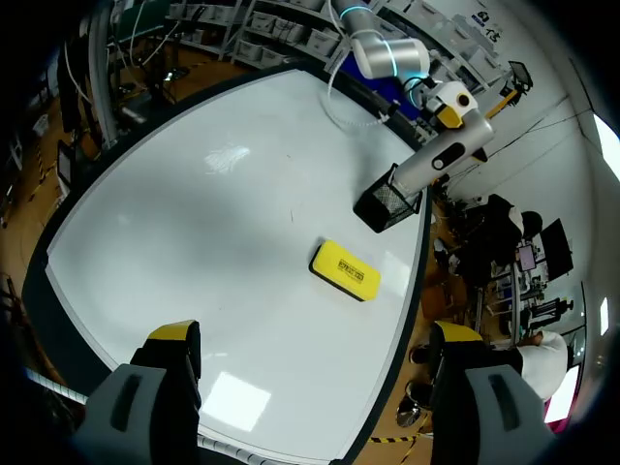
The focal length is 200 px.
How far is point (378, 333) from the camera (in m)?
0.299
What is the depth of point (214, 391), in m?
0.173
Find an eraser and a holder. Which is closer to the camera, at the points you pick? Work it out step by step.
Eraser: pixel (345, 269), depth ~ 28.9 cm
Holder: pixel (388, 204), depth ~ 33.1 cm
Comparison: 28.9 < 33.1
Closer to the camera: eraser
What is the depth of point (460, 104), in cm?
22.8
